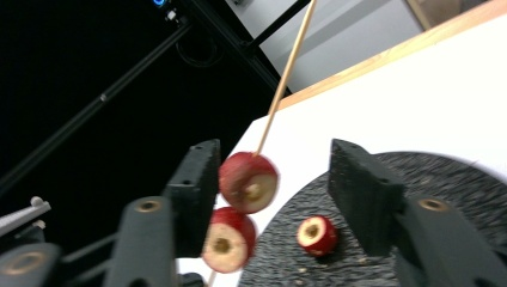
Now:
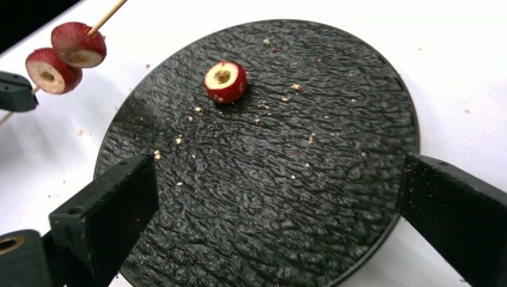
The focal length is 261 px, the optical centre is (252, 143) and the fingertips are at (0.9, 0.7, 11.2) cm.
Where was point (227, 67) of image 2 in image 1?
[313, 221]
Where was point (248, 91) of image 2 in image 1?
[340, 235]
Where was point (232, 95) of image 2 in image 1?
[327, 244]
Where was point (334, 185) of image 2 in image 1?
out of view
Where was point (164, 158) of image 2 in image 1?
out of view
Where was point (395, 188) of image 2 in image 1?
out of view
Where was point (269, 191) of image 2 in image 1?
out of view
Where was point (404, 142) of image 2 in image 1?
out of view
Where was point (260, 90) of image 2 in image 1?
[349, 230]
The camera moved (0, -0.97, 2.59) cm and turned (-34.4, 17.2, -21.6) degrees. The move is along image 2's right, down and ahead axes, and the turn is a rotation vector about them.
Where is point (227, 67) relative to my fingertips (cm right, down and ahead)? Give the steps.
Match in image 1: (313, 221)
Lens distortion: small
Without the rotation = (313, 221) rotated by (34.4, -17.2, 21.6) degrees = (231, 64)
Parallax in x = 231 - 227 = 4 px, too small to triangulate
Estimated depth: about 18.8 cm
Right of the camera = (x - centre x) * depth / focal length = (227 - 252) * 18.8 / 261 = -1.8 cm
Down from the camera = (y - centre y) * depth / focal length = (67 - 143) * 18.8 / 261 = -5.5 cm
From the fingertips = (right, down, depth) - fingertips = (-1.8, -5.5, 18.8) - (0.9, 0.7, 11.2) = (-2.7, -6.2, 7.6) cm
Would closing now pinch that exact spot? no
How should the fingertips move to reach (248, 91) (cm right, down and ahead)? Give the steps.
Match in image 1: (340, 235)
Lens distortion: small
Without the rotation = (340, 235) rotated by (34.4, -17.2, 21.6) degrees = (249, 85)
Parallax in y = 85 - 91 = -6 px, too small to triangulate
Estimated depth: about 19.7 cm
Right of the camera = (x - centre x) * depth / focal length = (248 - 252) * 19.7 / 261 = -0.3 cm
Down from the camera = (y - centre y) * depth / focal length = (91 - 143) * 19.7 / 261 = -3.9 cm
From the fingertips = (right, down, depth) - fingertips = (-0.3, -3.9, 19.7) - (0.9, 0.7, 11.2) = (-1.2, -4.6, 8.5) cm
Would closing now pinch that exact spot? no
